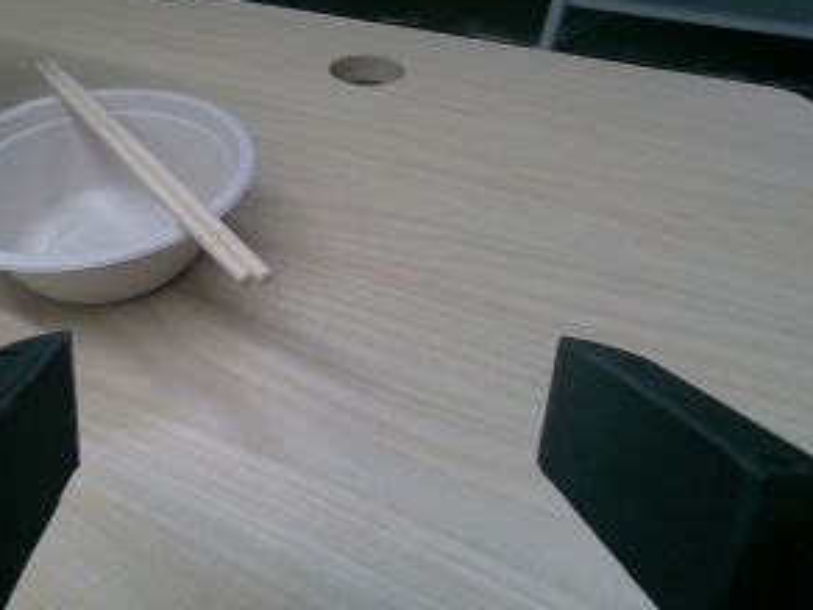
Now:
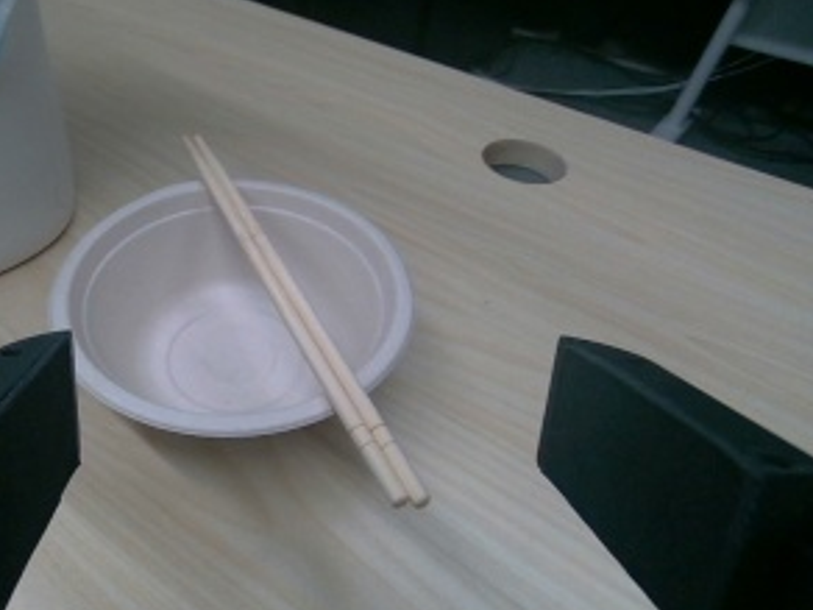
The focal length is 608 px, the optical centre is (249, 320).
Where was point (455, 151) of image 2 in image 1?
[303, 70]
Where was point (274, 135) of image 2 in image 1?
[135, 77]
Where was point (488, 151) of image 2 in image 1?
[335, 67]
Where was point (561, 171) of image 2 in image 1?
[399, 73]
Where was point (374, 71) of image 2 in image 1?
[225, 18]
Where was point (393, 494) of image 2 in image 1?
[238, 274]
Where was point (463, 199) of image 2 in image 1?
[314, 103]
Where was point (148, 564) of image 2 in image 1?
hidden
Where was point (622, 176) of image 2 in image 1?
[452, 70]
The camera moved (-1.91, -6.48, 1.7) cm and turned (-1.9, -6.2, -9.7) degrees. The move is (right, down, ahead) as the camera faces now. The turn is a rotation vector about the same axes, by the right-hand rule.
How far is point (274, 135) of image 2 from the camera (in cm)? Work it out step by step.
Same point in image 1: (135, 77)
Lens distortion: small
With the camera's turn undone = (135, 77) rotated by (1.9, 6.2, 9.7) degrees = (245, 46)
Disparity in y = 46 - 135 = -89 px
Pixels from centre = 46 - 320 = -274 px
Depth = (focal length * move down - pixels from centre * move ahead) / disparity = (608 * (-6.48) - (-274) * 1.7) / (-89) = (-3939.84 - (-465.8)) / (-89) = -3474.04 / (-89) = 39.0 cm
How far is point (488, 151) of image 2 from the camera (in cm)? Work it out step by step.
Same point in image 1: (335, 67)
Lens distortion: small
With the camera's turn undone = (335, 67) rotated by (1.9, 6.2, 9.7) degrees = (450, 61)
Disparity in y = 61 - 151 = -90 px
Pixels from centre = 61 - 320 = -259 px
Depth = (focal length * move down - pixels from centre * move ahead) / disparity = (608 * (-6.48) - (-259) * 1.7) / (-90) = (-3939.84 - (-440.3)) / (-90) = -3499.54 / (-90) = 38.9 cm
